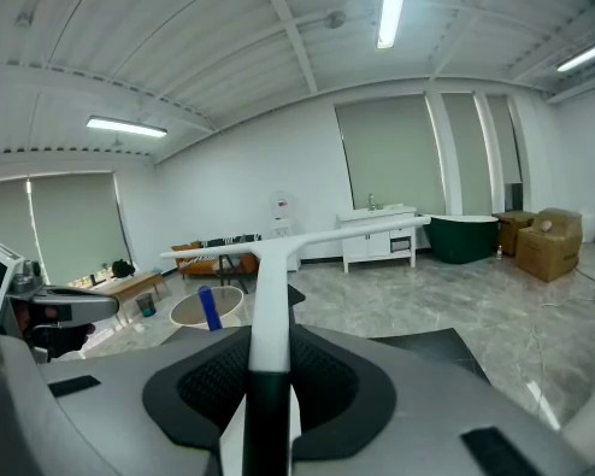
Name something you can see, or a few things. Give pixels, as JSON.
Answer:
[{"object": "squeegee", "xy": [272, 271]}]

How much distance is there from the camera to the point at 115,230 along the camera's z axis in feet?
7.955

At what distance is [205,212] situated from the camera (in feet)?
10.643

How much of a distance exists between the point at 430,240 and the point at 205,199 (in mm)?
3797

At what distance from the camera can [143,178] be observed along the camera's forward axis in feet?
9.654

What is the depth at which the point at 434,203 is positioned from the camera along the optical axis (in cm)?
249.3

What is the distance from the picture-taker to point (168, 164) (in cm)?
318.1

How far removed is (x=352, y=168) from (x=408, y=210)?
3.349 ft

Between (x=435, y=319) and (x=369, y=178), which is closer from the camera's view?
(x=435, y=319)

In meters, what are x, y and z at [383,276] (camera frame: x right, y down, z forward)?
(1.086, 0.480, 2.190)

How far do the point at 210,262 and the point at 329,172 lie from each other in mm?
2414

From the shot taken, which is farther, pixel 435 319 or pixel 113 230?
pixel 113 230

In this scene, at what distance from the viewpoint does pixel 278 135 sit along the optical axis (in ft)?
8.764

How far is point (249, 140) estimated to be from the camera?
277.5 cm

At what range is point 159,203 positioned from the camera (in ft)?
10.894

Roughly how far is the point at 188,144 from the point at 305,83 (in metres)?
2.303

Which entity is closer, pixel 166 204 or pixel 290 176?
pixel 290 176

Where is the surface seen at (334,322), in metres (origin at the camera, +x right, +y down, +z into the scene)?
(0.339, 0.752, 1.551)
